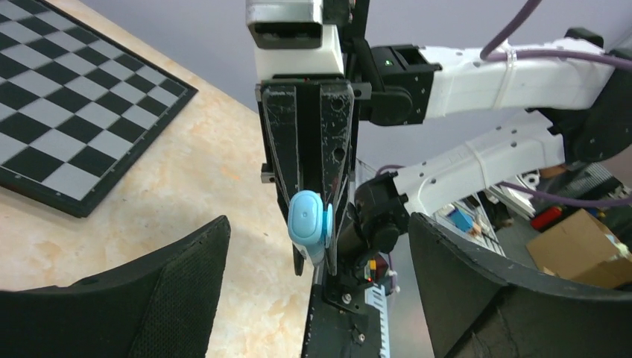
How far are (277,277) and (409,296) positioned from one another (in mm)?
256

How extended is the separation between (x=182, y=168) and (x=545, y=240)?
394.8 cm

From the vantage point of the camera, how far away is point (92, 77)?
43.6 cm

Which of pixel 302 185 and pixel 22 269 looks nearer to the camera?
pixel 302 185

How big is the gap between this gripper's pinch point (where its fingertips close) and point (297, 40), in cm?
11.5

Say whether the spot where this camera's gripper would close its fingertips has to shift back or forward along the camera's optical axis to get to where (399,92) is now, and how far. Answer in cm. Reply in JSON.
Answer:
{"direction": "forward", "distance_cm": 13.2}

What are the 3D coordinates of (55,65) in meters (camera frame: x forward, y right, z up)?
(0.414, -0.346, 0.148)

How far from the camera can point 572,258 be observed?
3.102m

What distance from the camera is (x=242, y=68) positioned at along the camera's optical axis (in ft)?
2.223

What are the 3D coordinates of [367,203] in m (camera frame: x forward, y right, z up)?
(0.438, 0.063, -0.033)

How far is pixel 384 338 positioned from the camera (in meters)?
0.450

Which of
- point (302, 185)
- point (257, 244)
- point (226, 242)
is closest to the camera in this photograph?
point (226, 242)

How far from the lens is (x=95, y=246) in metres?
0.319

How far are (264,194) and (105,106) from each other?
0.245m

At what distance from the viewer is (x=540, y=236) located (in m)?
3.427

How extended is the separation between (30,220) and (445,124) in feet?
2.313

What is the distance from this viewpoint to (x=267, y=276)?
415mm

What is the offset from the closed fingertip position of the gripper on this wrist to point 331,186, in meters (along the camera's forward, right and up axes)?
(0.066, 0.007, 0.015)

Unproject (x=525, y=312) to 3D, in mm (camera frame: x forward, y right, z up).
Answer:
(64, 41, -27)

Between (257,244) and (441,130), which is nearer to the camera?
(257,244)

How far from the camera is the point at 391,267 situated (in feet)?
1.883

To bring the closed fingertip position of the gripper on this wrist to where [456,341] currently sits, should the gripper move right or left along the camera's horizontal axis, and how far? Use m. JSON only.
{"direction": "right", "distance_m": 0.041}

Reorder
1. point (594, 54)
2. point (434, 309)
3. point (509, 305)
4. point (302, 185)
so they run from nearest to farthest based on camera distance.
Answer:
point (509, 305) → point (434, 309) → point (302, 185) → point (594, 54)

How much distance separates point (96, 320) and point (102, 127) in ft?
1.358

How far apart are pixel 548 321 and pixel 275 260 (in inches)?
15.94

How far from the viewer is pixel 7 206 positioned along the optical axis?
298 mm

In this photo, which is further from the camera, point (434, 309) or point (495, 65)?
point (495, 65)
